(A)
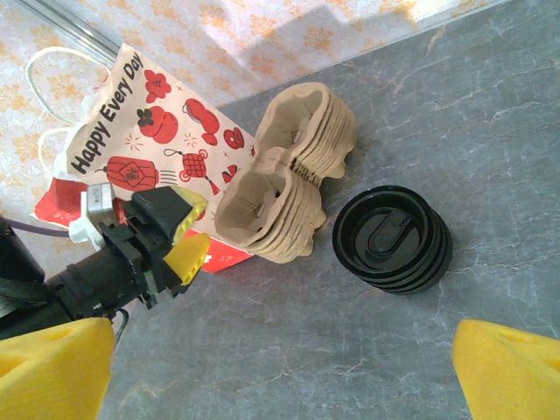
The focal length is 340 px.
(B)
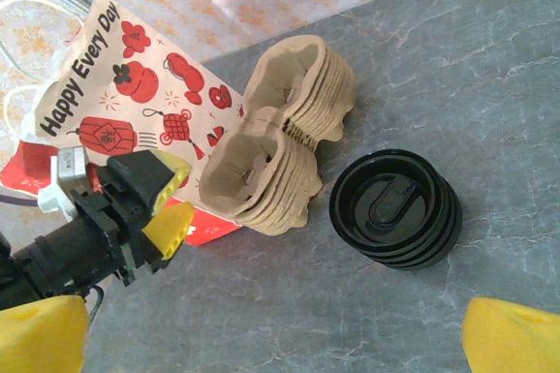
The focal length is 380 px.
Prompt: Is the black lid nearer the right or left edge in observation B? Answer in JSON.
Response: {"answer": "right"}

